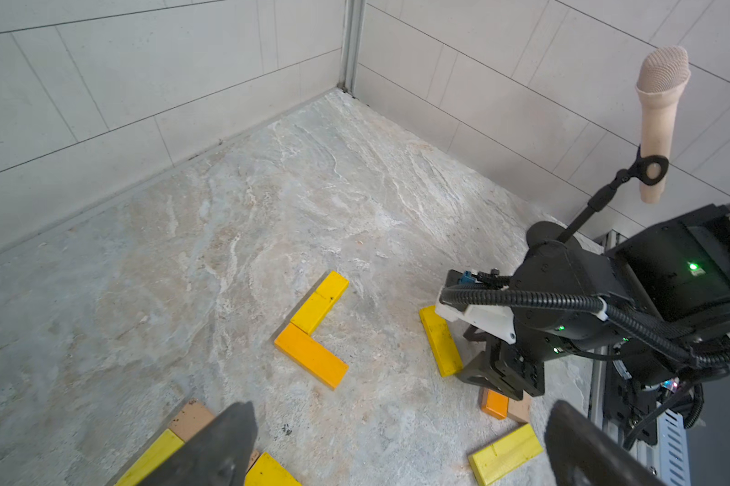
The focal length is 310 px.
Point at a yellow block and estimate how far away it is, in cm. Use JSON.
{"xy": [515, 449], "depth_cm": 35.8}
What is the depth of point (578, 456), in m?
0.075
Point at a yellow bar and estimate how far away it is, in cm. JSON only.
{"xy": [271, 481], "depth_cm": 28.6}
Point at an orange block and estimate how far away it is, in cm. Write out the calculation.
Pixel: (295, 342)
Endpoints: (282, 332), (341, 379)
Apparent size = √((341 − 282)² + (379 − 332)²) = 75 px
Actual size ≈ 8.7 cm
Distance from the camera = focal length × actual size / apparent size = 310 × 8.7 / 75 = 36.0 cm
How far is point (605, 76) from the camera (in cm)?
55.8
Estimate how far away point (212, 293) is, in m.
0.386
